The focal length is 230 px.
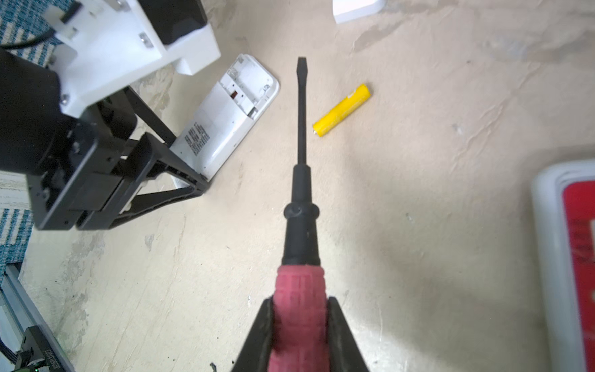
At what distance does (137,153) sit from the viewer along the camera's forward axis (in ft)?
0.466

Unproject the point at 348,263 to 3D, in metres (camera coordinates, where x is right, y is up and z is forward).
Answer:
(0.033, -0.046, 0.145)

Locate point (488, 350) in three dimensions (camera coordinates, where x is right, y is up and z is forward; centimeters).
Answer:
(9.2, -7.3, 10.8)

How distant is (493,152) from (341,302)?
0.116m

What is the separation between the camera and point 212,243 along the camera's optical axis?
0.203 m

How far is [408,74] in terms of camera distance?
0.144m

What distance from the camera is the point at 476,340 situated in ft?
0.361

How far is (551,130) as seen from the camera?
0.109m

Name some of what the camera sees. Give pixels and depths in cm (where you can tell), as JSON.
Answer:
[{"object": "screwdriver", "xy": [301, 126]}, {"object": "remote", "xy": [224, 126], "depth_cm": 19.6}]

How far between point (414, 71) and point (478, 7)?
0.045 m

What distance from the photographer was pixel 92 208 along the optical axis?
13.2 centimetres

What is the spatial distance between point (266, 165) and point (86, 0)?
0.128 meters

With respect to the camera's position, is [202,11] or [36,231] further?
[36,231]

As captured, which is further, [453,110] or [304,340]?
[453,110]

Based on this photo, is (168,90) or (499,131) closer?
(499,131)

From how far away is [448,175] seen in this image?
126 mm

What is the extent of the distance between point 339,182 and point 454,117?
0.246ft

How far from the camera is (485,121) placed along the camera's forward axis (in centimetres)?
12.2
